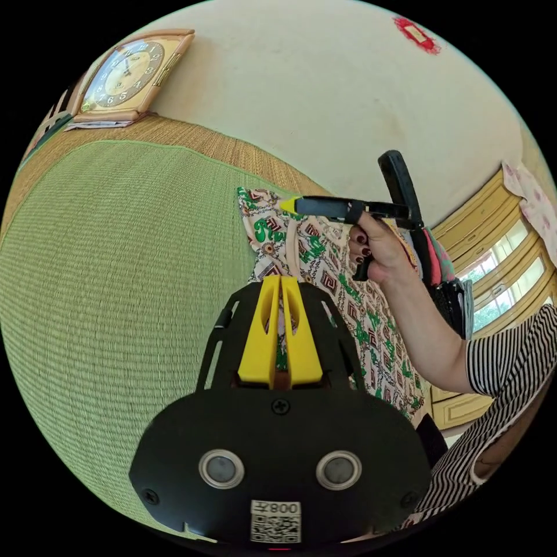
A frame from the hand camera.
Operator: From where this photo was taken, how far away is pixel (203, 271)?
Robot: It's roughly 183 mm from the lens.
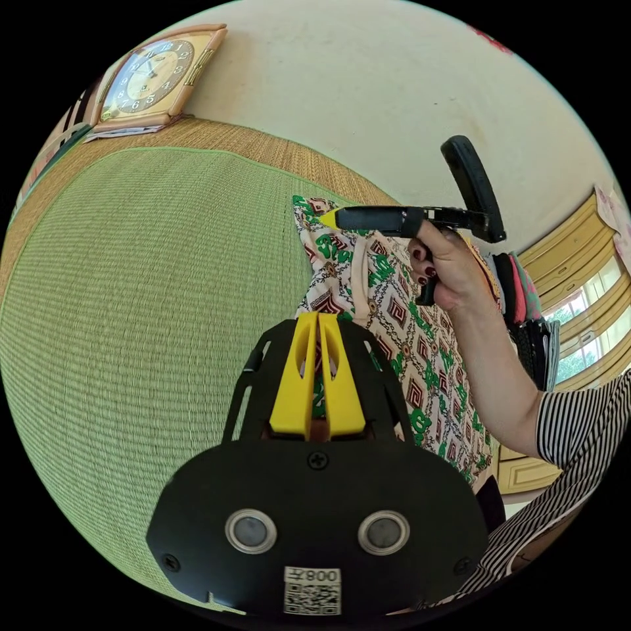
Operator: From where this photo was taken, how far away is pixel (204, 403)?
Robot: It's roughly 124 mm from the lens.
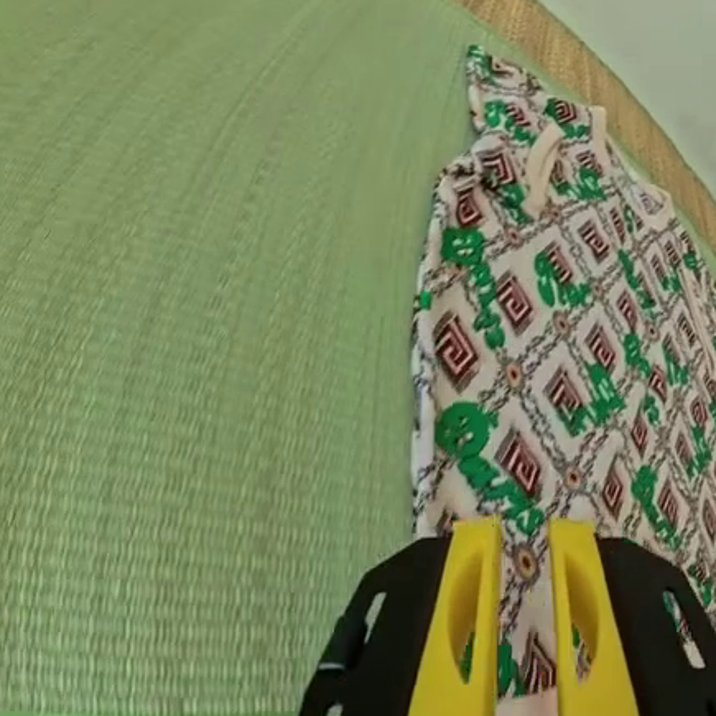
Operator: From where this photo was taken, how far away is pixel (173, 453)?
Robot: It's roughly 207 mm from the lens.
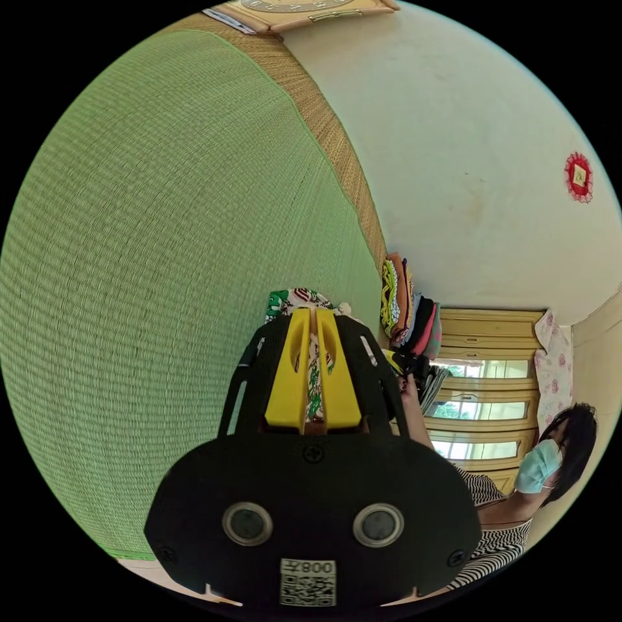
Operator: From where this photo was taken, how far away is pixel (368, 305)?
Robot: It's roughly 636 mm from the lens.
